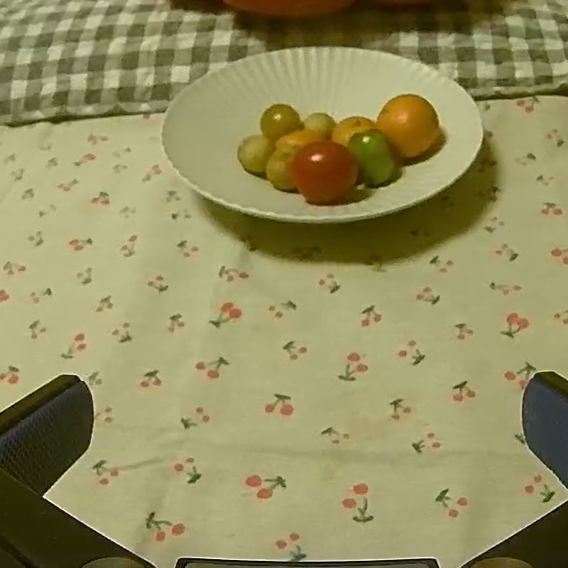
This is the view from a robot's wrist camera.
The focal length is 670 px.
If the orange at column 407, row 126 were slid straight up to the top edge of the photo, would it still be in the left half? -> No.
If only the left half of the picture were blacked out, would the orange at column 407, row 126 be mostly blacked out too? -> No.
